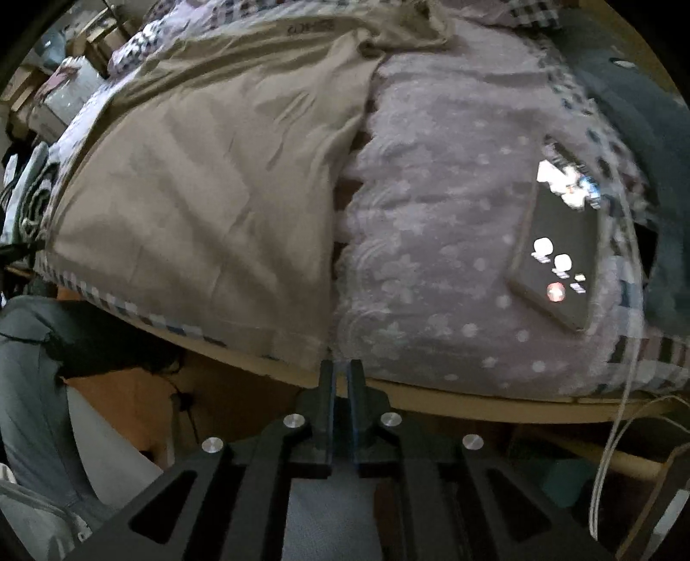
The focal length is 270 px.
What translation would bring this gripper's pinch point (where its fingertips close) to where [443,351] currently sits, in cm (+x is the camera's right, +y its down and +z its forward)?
(6.5, -0.4, 3.0)

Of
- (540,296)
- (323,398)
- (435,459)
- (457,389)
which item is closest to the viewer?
(435,459)

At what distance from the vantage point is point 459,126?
16.3cm

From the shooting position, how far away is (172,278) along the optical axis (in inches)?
7.47

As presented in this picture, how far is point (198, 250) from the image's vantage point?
0.18 m

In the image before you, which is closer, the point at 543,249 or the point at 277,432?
the point at 277,432

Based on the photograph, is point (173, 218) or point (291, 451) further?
point (173, 218)

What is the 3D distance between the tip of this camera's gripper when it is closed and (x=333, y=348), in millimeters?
47

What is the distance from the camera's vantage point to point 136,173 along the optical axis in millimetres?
205

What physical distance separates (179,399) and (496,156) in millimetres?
957

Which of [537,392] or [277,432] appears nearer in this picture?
[277,432]

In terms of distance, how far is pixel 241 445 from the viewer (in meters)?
0.07

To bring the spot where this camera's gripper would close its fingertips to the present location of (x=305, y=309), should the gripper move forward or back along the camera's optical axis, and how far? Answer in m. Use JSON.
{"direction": "forward", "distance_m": 0.041}

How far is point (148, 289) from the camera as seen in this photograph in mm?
201

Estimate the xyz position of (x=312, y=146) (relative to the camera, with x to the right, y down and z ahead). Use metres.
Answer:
(-0.022, -0.120, 0.182)

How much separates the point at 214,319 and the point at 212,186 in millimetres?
111

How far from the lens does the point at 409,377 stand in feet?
0.59

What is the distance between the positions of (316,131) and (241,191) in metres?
0.08

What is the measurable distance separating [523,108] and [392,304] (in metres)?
0.24

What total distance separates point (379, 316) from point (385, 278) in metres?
0.02

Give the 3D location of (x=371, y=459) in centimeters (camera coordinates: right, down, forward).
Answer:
(0.9, 4.7, 6.8)

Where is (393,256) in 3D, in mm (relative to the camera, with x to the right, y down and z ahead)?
(33, -27, 161)

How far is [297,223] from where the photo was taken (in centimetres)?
17.1

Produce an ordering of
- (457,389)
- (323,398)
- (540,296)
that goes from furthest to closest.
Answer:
(457,389)
(540,296)
(323,398)

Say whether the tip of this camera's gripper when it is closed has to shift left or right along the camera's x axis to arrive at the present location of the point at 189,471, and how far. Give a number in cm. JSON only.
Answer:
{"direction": "left", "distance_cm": 4.4}

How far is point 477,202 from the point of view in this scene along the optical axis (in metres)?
0.15

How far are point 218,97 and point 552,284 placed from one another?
36.4 centimetres
